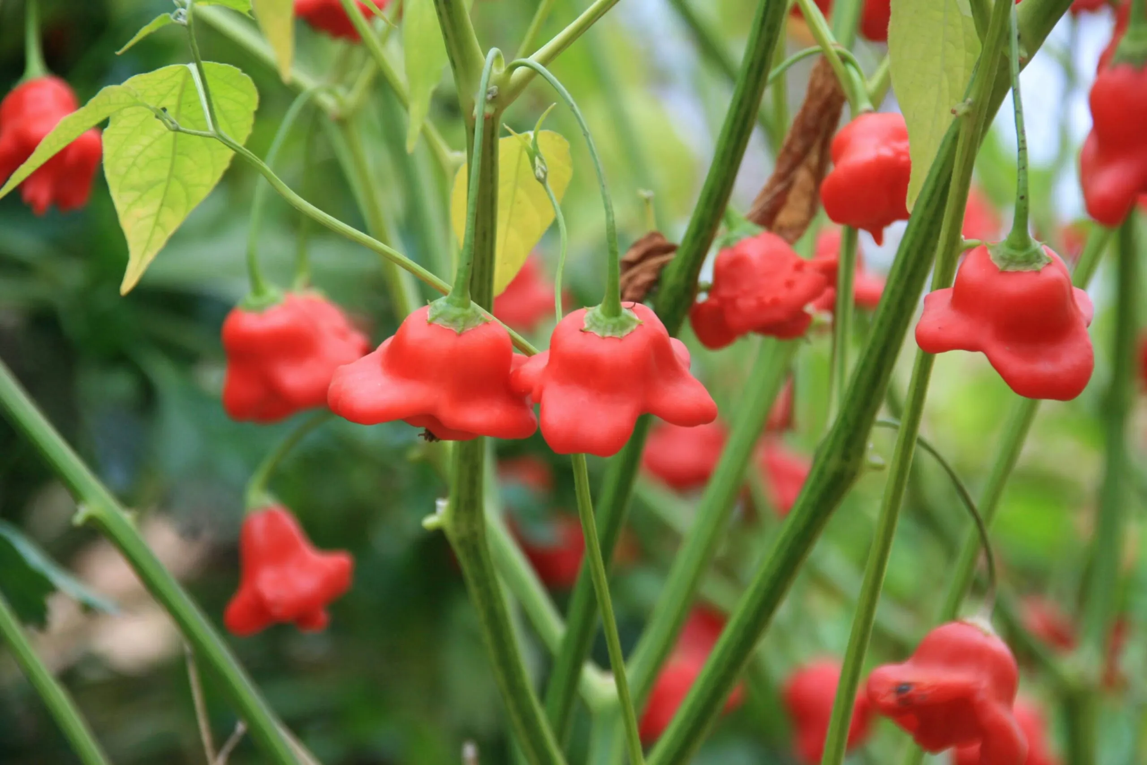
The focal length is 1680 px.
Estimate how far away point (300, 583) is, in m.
0.58
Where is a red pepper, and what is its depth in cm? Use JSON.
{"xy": [437, 382], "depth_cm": 39.4}
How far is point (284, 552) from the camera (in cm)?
59.0
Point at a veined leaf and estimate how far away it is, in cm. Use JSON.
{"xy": [517, 200], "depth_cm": 45.3}
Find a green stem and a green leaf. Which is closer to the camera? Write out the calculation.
Green stem: pixel (607, 201), depth ≈ 38.9 cm
Green leaf: pixel (170, 156), depth ≈ 44.0 cm
Comparison: 38.9 < 44.0
Answer: green stem
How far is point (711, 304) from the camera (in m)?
0.49
